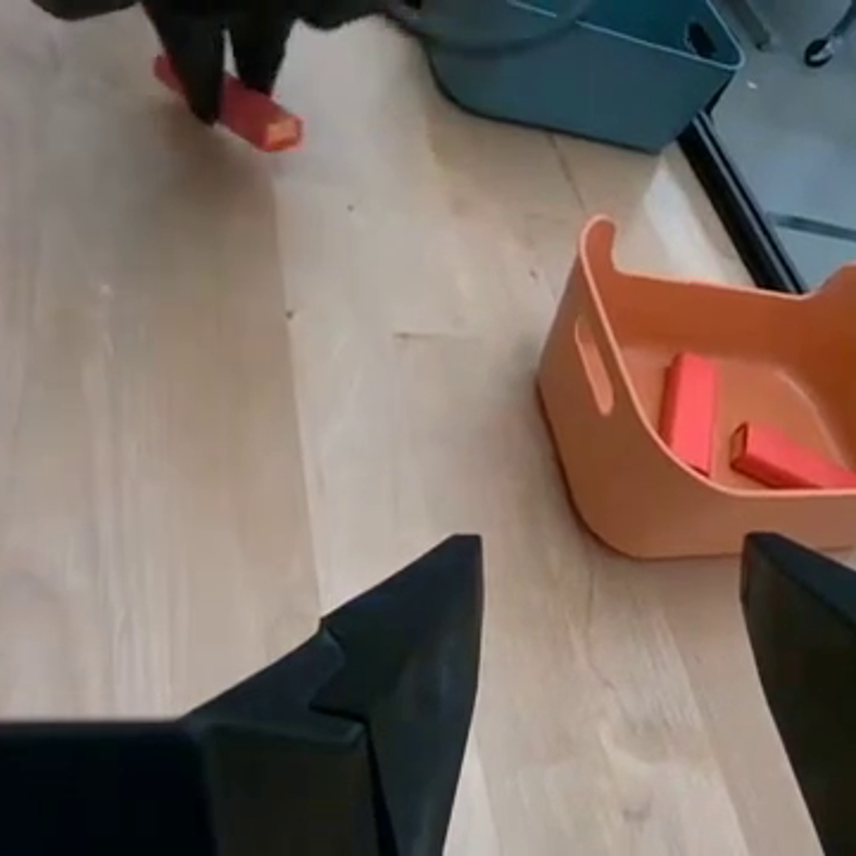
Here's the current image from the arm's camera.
(1) Seen from the reverse side of a transparent slide of this photo, which side of the red block at pixel (771, 460) is the small wooden block at pixel (255, 117) on: left or right?
Solution: right
(2) If the small wooden block at pixel (255, 117) is tapped gently on its right side as the camera sees it, so it shifts a bit, are the red block at pixel (771, 460) and the small wooden block at pixel (255, 117) closer together or further apart afterwards?
Solution: further apart
